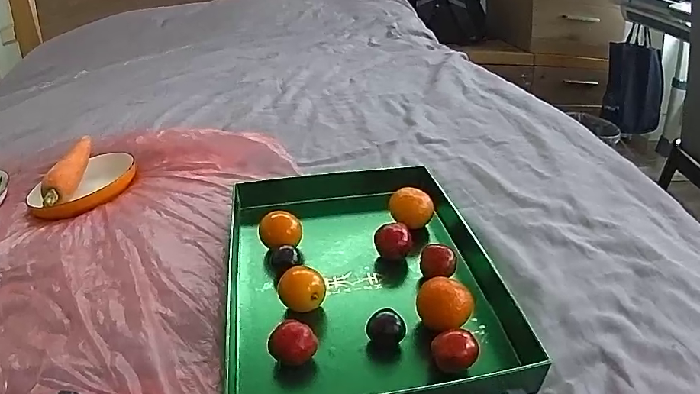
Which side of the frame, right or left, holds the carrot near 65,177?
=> left
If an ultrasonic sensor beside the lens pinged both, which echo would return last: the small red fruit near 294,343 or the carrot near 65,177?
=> the carrot
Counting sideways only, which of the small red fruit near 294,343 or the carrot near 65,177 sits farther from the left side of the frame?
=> the small red fruit
